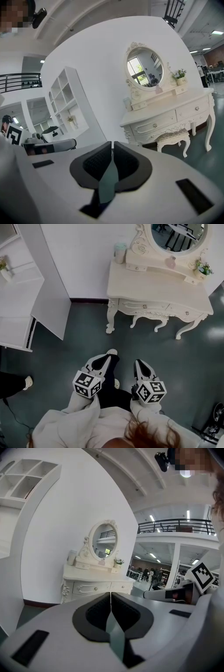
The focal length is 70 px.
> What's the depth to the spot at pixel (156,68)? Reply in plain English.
The camera is separated from the spot at pixel (156,68) by 66.7 cm.
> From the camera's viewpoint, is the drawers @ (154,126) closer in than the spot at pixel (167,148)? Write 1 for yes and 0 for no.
1
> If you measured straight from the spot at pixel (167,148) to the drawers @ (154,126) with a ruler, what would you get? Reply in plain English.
Measured point to point, the spot at pixel (167,148) and the drawers @ (154,126) are 75.8 cm apart.
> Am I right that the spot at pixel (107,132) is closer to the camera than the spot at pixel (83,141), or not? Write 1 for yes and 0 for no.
0
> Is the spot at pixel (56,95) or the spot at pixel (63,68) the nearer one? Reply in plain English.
Depth-wise, of the spot at pixel (56,95) and the spot at pixel (63,68), the nearer is the spot at pixel (63,68).
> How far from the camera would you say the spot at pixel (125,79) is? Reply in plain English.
The camera depth at the spot at pixel (125,79) is 85.2 cm.
